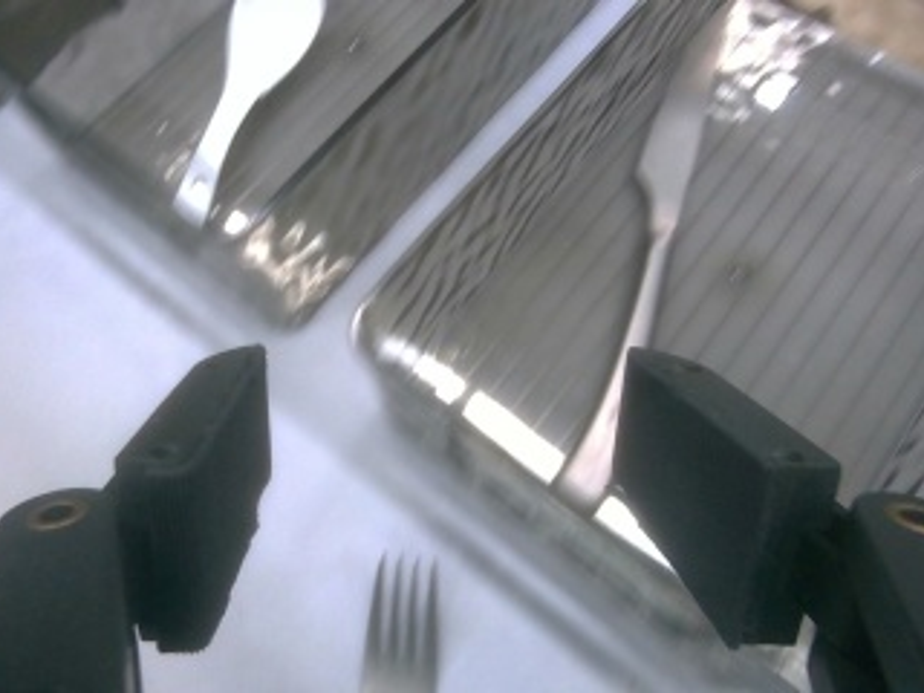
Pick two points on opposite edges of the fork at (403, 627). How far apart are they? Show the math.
Real span: about 2.3 cm
Edges: (368, 623), (437, 631)
Span in pixels = sqrt((437 - 368)^2 + (631 - 623)^2) = 69 px
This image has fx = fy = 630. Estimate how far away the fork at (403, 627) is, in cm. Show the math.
Depth = focal length * real span / span in pixels = 630 * 2.3 / 69 = 21.0 cm
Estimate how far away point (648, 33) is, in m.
0.225
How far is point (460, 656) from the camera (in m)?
0.204
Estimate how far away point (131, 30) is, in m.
0.280
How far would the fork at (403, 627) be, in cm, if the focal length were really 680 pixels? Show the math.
Depth = focal length * real span / span in pixels = 680 * 2.3 / 69 = 22.7 cm
